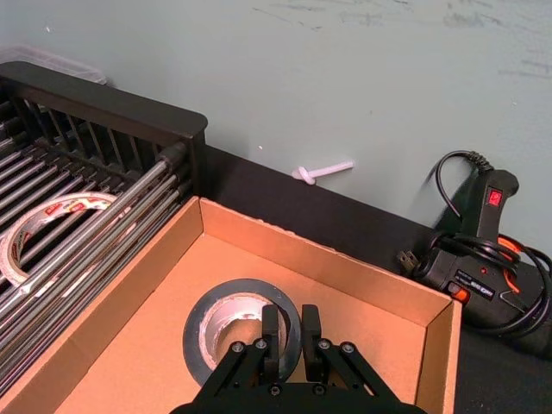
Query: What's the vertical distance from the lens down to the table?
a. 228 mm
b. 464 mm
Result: a
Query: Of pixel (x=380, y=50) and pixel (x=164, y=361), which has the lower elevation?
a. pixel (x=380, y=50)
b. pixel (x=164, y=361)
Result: b
